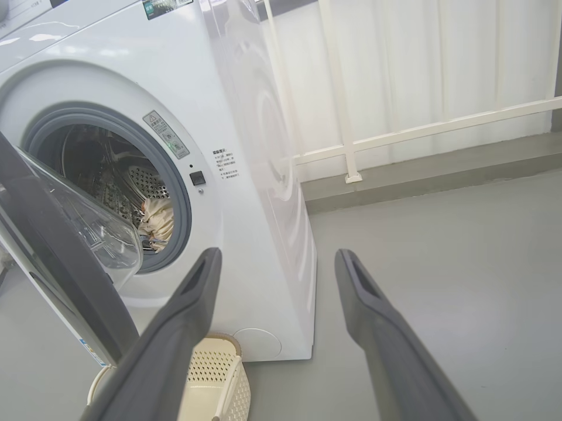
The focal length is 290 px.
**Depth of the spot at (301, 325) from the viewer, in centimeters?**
57.2 cm

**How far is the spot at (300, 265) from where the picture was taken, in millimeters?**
673 mm

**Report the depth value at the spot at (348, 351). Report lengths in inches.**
24.8 in

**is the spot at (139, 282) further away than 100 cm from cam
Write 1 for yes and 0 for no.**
0

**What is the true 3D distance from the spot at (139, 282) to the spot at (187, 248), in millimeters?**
158 mm

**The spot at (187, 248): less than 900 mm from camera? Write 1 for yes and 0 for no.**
1

